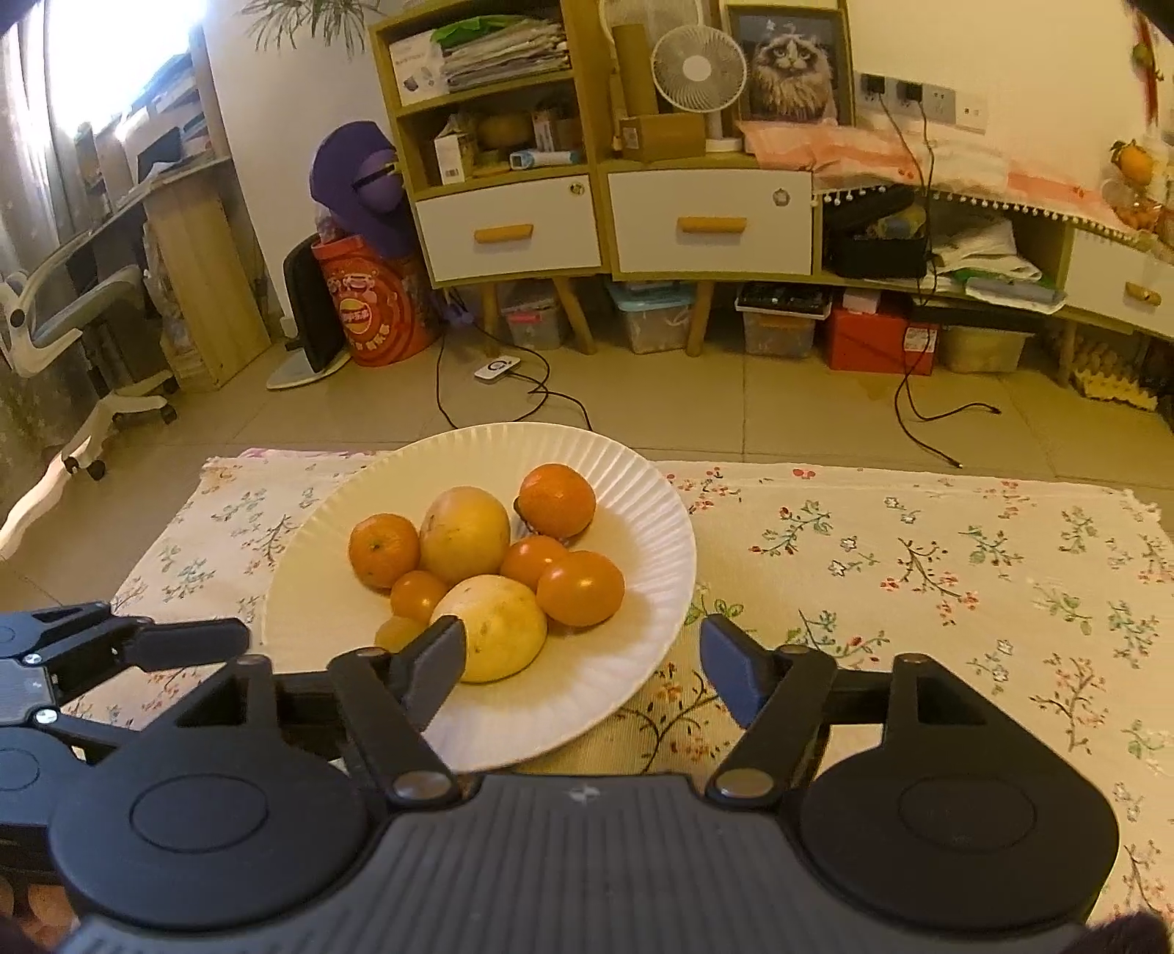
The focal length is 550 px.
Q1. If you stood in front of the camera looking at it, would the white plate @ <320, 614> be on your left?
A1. no

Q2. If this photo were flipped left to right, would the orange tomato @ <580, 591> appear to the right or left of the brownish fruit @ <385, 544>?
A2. left

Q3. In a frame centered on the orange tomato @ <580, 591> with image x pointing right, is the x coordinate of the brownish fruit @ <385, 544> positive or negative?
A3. negative

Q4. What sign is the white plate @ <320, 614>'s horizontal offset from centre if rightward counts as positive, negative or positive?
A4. negative

